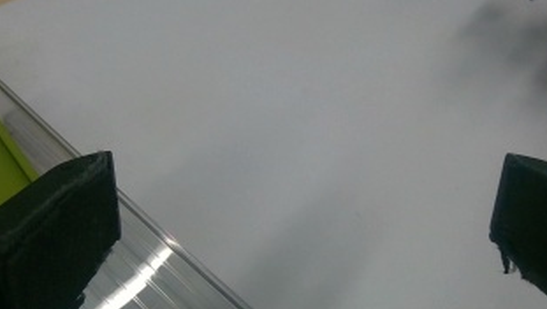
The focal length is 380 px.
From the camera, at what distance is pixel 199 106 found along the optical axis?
10.72 inches

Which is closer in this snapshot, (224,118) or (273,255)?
(273,255)

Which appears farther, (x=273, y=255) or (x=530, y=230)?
(x=273, y=255)

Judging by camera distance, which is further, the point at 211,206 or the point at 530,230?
the point at 211,206

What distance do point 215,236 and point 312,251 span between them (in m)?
0.056

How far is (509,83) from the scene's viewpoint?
0.321 meters

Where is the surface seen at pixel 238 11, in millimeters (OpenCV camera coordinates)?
(-32, -129, 340)

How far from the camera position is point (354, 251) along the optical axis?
0.223m

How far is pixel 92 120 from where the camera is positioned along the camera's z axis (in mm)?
257

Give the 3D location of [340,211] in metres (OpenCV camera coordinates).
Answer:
(0.041, 0.035, 0.237)

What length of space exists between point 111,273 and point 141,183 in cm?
5.5

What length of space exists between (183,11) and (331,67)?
14.1cm

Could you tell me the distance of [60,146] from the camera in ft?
0.795

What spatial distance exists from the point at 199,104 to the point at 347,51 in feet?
0.445

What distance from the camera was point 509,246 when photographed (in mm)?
83

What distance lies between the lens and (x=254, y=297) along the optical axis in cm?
20.3

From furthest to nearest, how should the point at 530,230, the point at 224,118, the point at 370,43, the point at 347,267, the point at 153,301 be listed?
the point at 370,43 → the point at 224,118 → the point at 347,267 → the point at 153,301 → the point at 530,230

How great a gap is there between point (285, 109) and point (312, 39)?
86mm

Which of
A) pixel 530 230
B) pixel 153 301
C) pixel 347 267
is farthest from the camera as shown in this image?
pixel 347 267

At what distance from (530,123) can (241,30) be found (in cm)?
24.4

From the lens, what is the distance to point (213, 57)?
30.3cm

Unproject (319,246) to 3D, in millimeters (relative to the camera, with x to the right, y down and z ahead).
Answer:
(26, 53, 222)

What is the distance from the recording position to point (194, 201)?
230 mm
